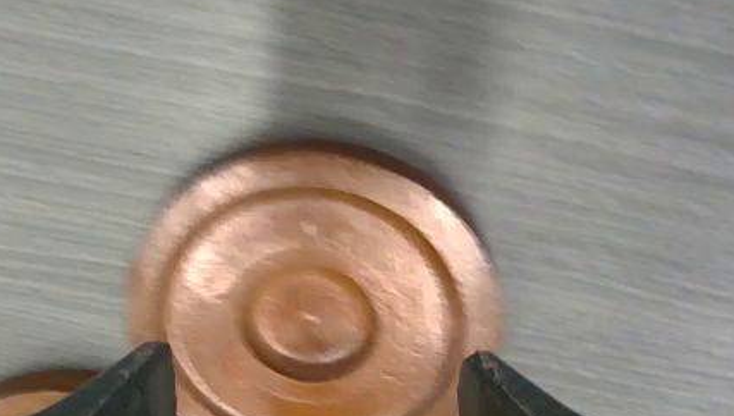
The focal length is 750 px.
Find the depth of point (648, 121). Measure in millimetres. I'd say 197 mm.
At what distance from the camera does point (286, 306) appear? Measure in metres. Somewhere near 0.217 m.
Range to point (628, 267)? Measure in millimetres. It's about 215 mm away.
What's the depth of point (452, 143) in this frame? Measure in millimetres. 200 mm, roughly.
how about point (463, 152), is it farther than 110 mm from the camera Yes.
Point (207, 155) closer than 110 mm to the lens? No.
